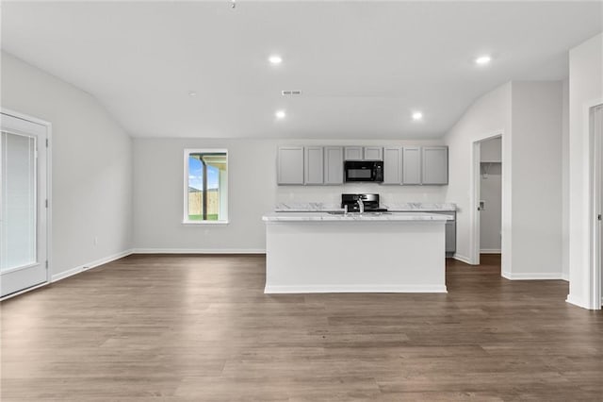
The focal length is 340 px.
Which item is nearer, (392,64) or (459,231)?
(392,64)

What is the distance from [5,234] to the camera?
12.5 ft

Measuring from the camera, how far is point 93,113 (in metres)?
5.54

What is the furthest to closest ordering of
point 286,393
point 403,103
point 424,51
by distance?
point 403,103 → point 424,51 → point 286,393

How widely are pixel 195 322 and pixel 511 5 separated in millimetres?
3949

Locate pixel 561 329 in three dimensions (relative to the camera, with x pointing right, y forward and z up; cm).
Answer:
(222, 292, -110)

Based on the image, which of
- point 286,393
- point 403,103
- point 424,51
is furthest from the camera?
point 403,103

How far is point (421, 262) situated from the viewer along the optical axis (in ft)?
13.5

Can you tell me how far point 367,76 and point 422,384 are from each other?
381 cm

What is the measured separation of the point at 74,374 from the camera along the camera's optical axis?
218 centimetres

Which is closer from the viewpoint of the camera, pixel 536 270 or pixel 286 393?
pixel 286 393

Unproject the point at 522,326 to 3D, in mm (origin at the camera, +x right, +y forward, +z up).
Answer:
(1923, 2971, -1095)

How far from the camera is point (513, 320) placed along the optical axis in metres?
3.13

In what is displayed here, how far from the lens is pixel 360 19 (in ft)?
10.5

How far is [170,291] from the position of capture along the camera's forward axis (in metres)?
4.16

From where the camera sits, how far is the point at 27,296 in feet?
12.8

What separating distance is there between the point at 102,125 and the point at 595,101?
679 centimetres

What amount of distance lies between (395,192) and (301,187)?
1956 mm

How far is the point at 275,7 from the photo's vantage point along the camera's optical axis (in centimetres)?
297

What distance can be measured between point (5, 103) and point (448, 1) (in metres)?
4.66

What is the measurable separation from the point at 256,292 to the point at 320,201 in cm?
327

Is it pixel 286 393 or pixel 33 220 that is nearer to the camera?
pixel 286 393

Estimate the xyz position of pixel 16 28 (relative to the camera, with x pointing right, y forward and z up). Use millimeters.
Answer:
(-2784, 3334, 1679)
